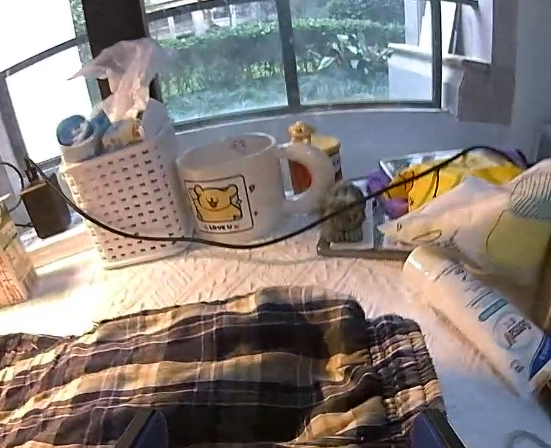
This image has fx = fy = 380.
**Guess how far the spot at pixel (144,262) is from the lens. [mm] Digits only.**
355

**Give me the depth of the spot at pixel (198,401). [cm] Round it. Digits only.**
15

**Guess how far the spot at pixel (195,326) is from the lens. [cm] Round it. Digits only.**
19

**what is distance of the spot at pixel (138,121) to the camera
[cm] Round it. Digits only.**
32

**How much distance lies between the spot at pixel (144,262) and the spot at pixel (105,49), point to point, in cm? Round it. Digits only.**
25

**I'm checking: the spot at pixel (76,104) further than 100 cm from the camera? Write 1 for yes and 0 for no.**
1

